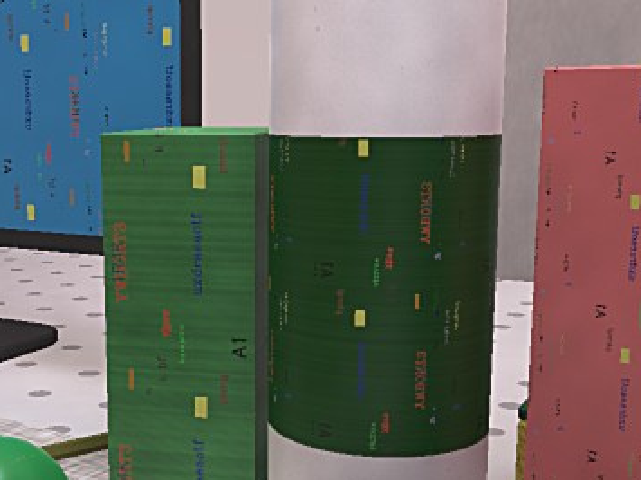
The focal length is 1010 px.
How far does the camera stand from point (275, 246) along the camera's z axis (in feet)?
1.265

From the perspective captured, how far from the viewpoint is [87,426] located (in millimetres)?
519

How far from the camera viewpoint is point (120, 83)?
0.559m

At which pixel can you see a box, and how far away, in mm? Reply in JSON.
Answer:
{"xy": [186, 311], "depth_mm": 412}

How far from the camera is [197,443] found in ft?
1.373

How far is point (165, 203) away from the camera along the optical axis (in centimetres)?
40.7

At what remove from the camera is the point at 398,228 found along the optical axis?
35.7cm

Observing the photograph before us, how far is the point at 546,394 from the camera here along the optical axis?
0.380m
